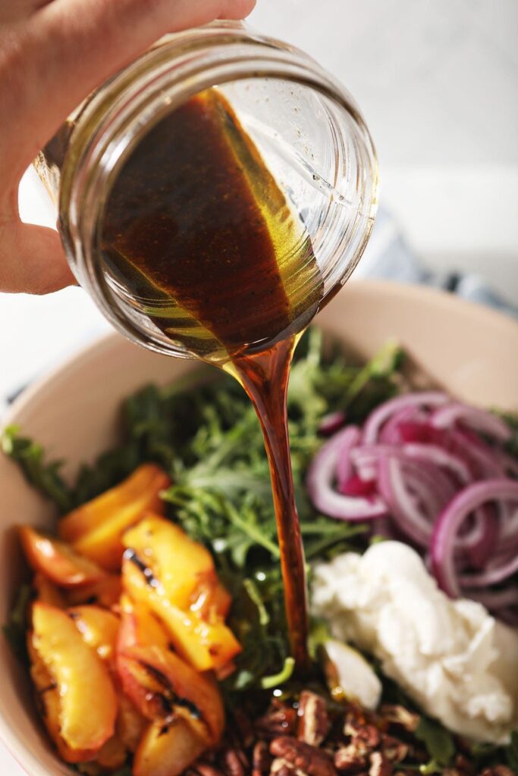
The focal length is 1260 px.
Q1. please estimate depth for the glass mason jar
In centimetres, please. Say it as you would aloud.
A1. Thirty-seven centimetres.

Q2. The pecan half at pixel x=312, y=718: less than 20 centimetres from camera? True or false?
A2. False.

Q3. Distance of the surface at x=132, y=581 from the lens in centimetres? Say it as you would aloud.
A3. Forty-nine centimetres.

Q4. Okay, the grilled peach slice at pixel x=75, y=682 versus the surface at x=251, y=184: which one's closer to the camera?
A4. The surface at x=251, y=184.

